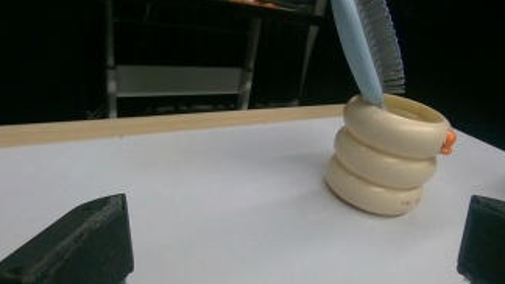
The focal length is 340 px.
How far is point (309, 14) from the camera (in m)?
1.30
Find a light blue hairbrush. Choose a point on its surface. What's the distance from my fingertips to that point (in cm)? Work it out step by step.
Where the fingertips would meet: pixel (295, 203), depth ≈ 11.2 cm
Light blue hairbrush: pixel (365, 24), depth ≈ 27.0 cm
Forward = object depth - fingertip depth = 27.0 - 11.2 = 15.8 cm
Right of the fingertips ≈ 7.2 cm
Down from the fingertips ≈ -13.5 cm
Total distance = √(forward² + right² + down²) = √(15.8² + 7.2² + (-13.5)²) = 22.0 cm
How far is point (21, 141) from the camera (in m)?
0.35
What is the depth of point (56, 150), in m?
0.33
